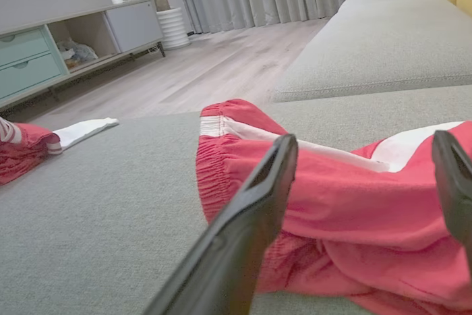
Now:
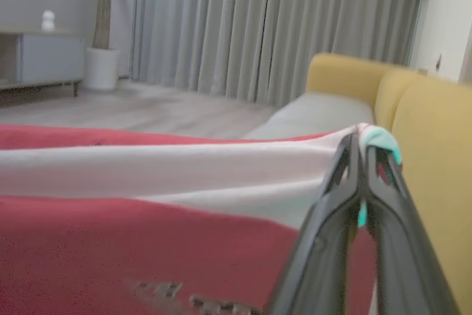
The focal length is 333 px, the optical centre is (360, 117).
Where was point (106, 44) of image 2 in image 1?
[166, 5]
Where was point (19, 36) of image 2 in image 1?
[103, 13]
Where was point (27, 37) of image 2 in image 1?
[109, 12]
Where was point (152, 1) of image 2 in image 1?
out of view
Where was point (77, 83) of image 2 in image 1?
[160, 46]
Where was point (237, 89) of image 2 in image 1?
[289, 12]
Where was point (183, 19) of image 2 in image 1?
out of view
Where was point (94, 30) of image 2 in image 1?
out of view
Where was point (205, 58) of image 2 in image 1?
out of view
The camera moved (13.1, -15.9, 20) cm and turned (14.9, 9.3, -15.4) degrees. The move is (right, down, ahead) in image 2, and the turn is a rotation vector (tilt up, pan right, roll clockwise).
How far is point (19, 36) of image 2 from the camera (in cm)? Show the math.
Same point in image 1: (103, 13)
Lens distortion: too large to triangulate
Depth: about 201.1 cm
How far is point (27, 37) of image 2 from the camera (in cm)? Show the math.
Same point in image 1: (109, 12)
Lens distortion: too large to triangulate
Depth: about 205.2 cm
